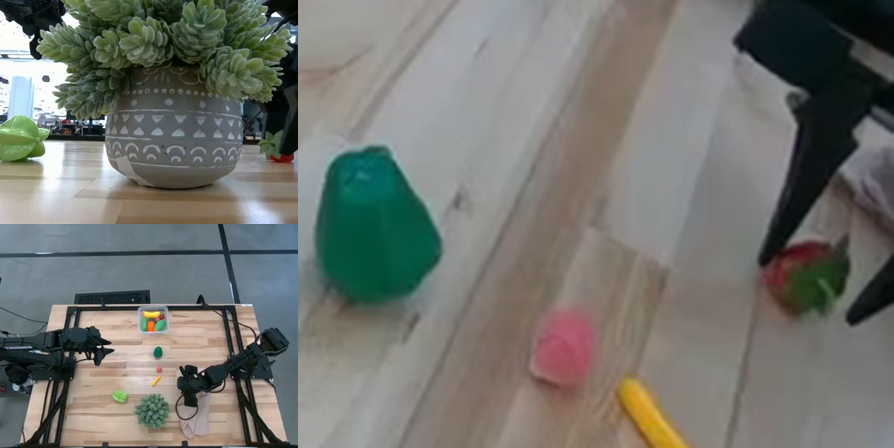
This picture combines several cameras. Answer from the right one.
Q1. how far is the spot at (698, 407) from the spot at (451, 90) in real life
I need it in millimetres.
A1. 195 mm.

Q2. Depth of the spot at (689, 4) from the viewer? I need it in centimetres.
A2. 65.3 cm.

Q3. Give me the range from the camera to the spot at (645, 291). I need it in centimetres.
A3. 46.0 cm.

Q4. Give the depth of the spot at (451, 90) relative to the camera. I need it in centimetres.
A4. 49.1 cm.

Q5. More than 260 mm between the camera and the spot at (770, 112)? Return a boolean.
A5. True

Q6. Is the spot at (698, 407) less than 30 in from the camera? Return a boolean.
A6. True

